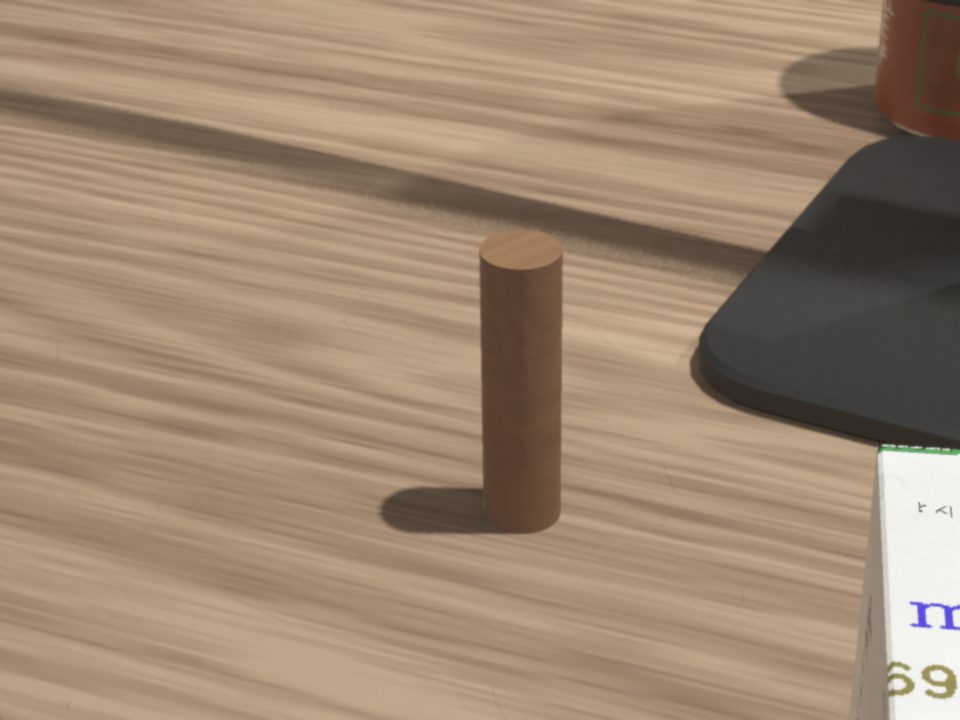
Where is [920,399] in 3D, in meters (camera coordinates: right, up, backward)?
(0.114, -0.010, -0.530)

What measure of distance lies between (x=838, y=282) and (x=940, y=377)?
2.18 inches

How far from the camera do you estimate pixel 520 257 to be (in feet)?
1.528

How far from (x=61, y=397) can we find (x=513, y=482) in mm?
139

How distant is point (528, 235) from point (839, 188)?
0.624 ft

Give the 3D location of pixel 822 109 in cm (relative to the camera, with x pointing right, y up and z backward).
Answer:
(11.9, 8.7, -70.9)

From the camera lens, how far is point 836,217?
2.028 feet

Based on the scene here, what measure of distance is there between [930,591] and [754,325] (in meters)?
0.238

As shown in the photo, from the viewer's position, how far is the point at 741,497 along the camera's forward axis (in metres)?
0.511

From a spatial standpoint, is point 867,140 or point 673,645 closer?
point 673,645

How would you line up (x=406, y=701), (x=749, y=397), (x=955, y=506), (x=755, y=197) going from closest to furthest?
(x=955, y=506) < (x=406, y=701) < (x=749, y=397) < (x=755, y=197)

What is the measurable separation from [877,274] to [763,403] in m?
0.071

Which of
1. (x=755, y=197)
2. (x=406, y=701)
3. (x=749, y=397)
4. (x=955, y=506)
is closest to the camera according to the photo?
(x=955, y=506)

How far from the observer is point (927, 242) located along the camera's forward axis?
1.980 ft

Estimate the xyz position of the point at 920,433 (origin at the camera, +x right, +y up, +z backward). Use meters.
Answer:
(0.112, -0.019, -0.521)

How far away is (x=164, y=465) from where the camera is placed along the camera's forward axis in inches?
20.73

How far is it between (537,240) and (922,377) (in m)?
0.127

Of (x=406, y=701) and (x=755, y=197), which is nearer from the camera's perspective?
(x=406, y=701)

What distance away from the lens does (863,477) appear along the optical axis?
1.698 ft

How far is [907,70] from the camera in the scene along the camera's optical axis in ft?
2.214

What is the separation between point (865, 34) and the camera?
76.7 centimetres

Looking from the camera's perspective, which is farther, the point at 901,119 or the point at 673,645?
the point at 901,119

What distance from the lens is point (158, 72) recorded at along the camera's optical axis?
0.745 meters
